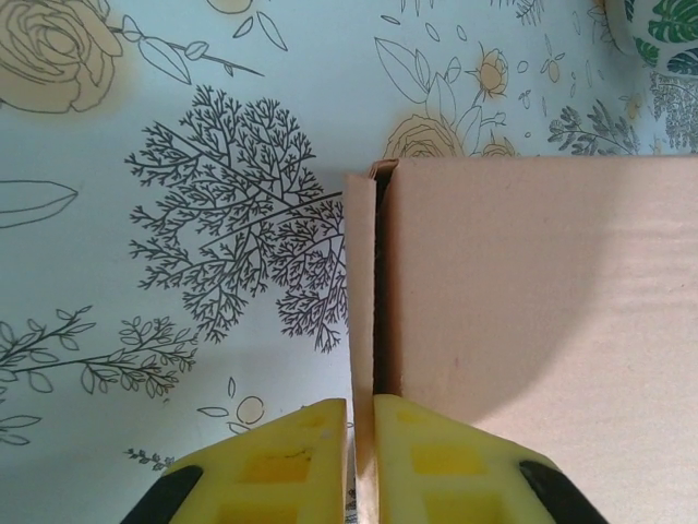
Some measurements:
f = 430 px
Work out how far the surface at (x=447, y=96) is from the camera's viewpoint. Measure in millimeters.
147 mm
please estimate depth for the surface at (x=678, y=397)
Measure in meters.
0.121 m
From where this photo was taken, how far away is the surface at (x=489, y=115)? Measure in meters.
0.162 m
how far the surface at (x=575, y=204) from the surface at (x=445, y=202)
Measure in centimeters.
3.6 cm
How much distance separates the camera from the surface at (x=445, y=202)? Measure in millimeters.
100 mm
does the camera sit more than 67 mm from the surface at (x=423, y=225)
Yes
